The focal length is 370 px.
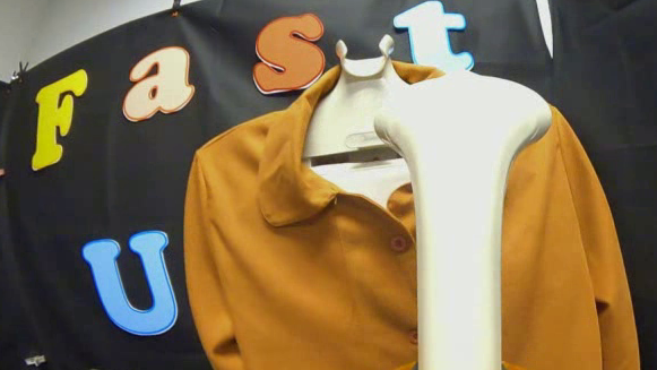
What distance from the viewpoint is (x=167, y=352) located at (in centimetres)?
86.6

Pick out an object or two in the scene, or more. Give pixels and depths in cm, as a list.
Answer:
- steamer (460, 257): 11.1 cm

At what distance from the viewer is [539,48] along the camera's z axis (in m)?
0.94

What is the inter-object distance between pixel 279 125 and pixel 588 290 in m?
0.35

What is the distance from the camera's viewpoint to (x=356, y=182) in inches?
13.14

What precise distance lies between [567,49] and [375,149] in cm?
92.1

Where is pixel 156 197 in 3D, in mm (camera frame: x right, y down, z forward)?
(-468, 29, 913)

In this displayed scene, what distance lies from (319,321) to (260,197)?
0.14 m

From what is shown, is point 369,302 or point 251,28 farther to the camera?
point 251,28

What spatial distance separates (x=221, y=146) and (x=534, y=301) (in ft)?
1.17

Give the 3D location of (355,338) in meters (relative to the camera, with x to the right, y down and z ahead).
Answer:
(0.016, 0.154, 0.304)

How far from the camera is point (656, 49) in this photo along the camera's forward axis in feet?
1.62

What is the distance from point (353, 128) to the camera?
358 mm

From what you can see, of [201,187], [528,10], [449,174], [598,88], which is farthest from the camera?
[528,10]

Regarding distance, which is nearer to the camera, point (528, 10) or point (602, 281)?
point (602, 281)

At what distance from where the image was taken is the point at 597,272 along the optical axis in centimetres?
28.6

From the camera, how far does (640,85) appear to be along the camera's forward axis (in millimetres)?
562

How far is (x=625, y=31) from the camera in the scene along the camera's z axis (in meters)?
0.58
